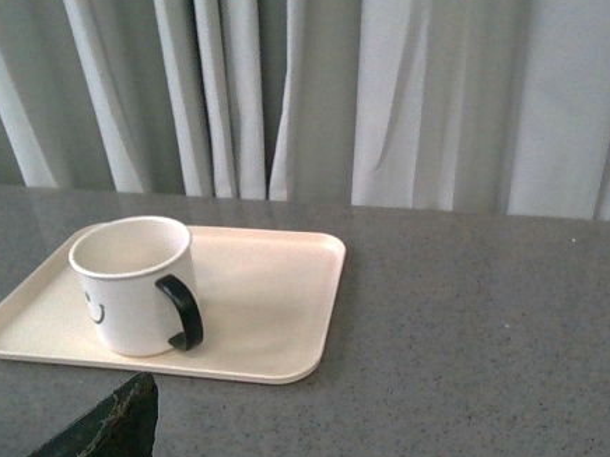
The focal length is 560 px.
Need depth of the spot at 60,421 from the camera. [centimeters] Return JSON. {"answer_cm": 40.8}
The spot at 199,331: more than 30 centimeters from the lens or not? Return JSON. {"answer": true}
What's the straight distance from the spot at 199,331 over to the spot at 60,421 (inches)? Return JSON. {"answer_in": 4.6}
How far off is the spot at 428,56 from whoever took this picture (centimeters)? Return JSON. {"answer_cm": 56.5}
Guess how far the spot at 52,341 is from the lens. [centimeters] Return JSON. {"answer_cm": 48.9}
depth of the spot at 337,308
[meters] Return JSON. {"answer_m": 0.512}
